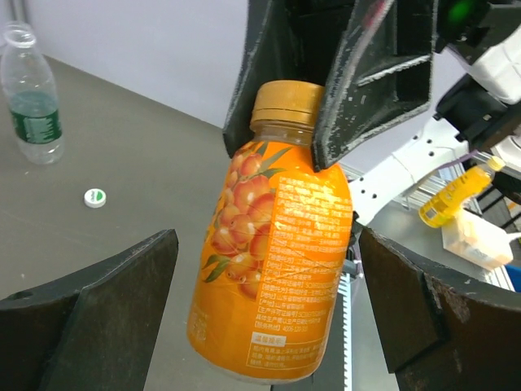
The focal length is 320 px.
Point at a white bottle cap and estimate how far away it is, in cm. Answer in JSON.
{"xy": [94, 199], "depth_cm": 52.8}
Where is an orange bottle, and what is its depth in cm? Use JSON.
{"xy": [278, 239], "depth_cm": 11.3}
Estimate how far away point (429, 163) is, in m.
0.46
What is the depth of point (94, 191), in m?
0.54
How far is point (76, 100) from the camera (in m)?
0.67
